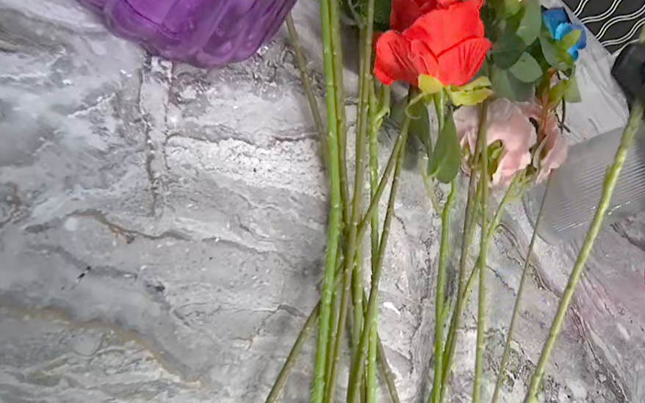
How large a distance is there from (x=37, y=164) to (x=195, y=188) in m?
0.061

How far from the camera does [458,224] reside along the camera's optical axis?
0.388 meters

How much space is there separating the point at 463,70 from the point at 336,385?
19.7 centimetres

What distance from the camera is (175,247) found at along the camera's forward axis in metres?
0.255

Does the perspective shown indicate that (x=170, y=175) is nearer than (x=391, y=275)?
Yes

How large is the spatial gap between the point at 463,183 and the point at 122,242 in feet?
0.865

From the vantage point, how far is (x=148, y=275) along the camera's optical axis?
0.801ft

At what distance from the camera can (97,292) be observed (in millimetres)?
231

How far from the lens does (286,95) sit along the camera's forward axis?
1.060ft

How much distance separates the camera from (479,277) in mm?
381

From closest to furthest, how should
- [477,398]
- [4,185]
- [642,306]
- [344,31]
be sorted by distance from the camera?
[4,185] < [477,398] < [344,31] < [642,306]

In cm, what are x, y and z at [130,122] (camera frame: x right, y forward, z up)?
(-8.3, 26.3, 3.3)

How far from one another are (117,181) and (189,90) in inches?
2.42

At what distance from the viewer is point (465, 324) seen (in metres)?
0.356

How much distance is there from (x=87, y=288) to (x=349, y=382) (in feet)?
0.425

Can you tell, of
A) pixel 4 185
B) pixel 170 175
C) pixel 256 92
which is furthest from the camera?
pixel 256 92

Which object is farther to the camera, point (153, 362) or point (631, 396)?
point (631, 396)

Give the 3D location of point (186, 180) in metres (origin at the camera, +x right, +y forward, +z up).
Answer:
(-0.062, 0.269, 0.009)

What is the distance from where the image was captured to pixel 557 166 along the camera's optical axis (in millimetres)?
427

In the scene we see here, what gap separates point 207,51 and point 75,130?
0.213ft

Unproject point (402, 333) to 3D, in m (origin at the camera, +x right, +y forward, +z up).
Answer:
(0.053, 0.318, -0.081)

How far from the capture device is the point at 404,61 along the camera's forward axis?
31.5 centimetres

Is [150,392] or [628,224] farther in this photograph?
[628,224]
